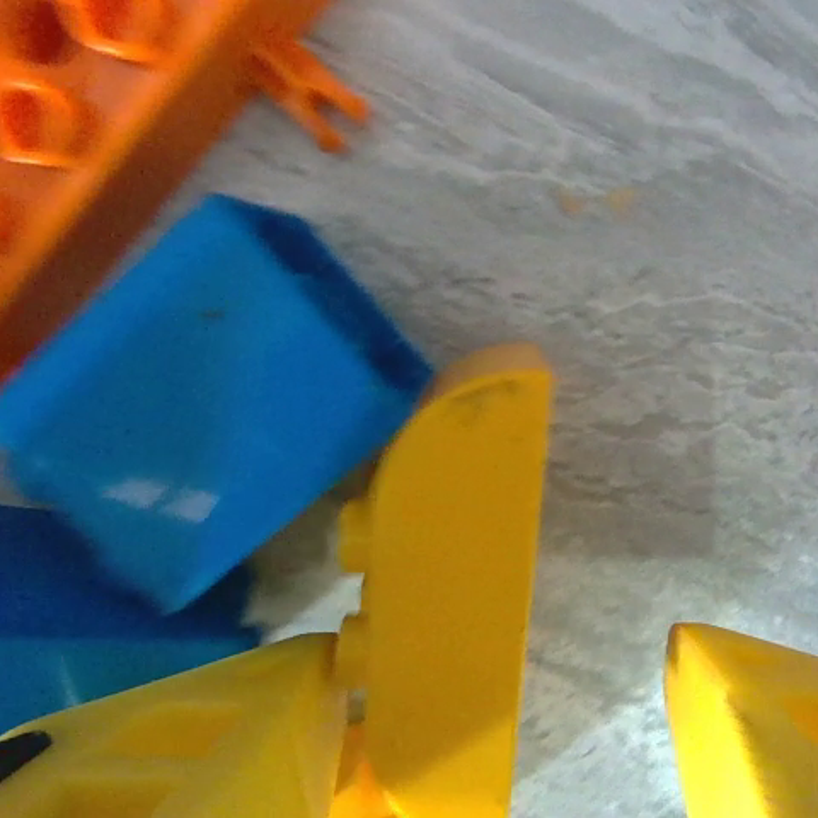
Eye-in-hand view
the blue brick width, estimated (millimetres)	32
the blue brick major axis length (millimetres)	49
